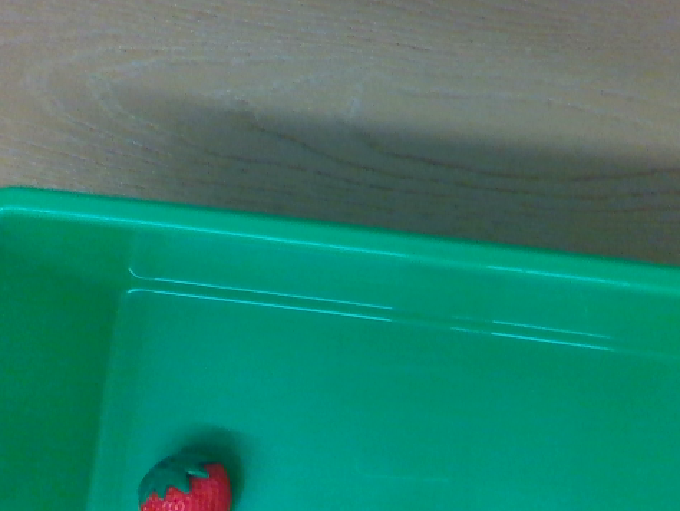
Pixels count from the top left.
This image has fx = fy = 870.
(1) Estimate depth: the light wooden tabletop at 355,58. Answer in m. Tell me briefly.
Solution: Its depth is about 0.489 meters.
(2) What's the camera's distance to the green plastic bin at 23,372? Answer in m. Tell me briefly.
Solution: Estimated at 0.403 meters.
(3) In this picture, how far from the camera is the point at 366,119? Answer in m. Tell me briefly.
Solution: The point at 366,119 sits about 0.486 meters away.
